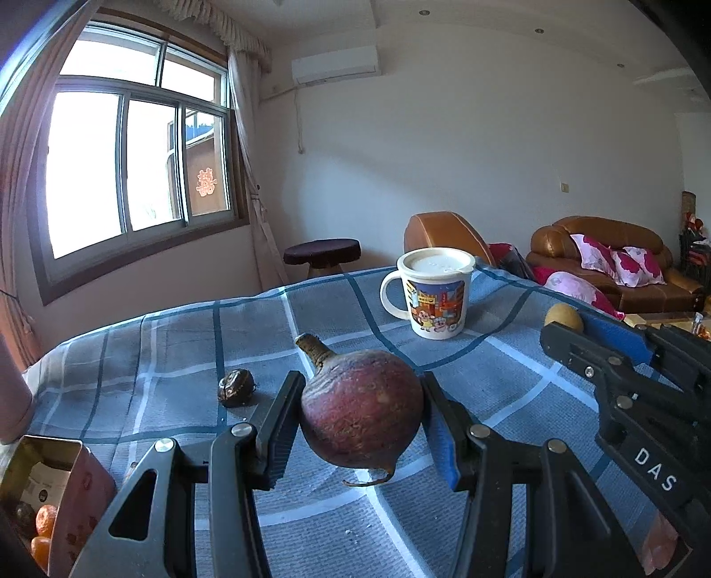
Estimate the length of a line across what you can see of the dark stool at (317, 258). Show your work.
Actual size ≈ 59.7 cm
Endpoints: (284, 263), (360, 252)
Size in pixels = √((360 − 284)² + (263 − 252)²) = 77 px
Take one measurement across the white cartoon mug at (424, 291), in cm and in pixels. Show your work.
Actual size ≈ 12.0 cm
Endpoints: (417, 333), (433, 247)
Size in pixels = √((433 − 417)² + (333 − 247)²) = 87 px
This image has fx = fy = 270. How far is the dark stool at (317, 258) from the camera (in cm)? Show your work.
Distance = focal length × actual size ÷ size in pixels = 270 × 59.7 ÷ 77 = 209.3 cm
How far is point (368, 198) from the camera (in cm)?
231.0
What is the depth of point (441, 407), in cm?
8.8
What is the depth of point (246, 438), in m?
0.071
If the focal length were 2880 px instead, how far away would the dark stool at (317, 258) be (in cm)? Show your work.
Distance = focal length × actual size ÷ size in pixels = 2880 × 59.7 ÷ 77 = 2232.9 cm
